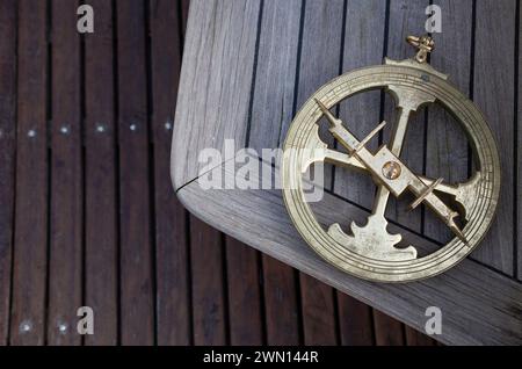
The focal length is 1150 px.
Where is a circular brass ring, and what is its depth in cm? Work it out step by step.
Pixel: (310, 139)
Edge pixels: (294, 123), (488, 223)
Size in pixels = √((488 − 294)² + (223 − 123)²) = 218 px
Real size ≈ 20.0 cm
Distance = focal length × real size / size in pixels = 1150 × 20.0 / 218 = 105.5 cm
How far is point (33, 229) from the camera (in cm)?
143.5
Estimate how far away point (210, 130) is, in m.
1.077
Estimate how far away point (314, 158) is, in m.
1.040
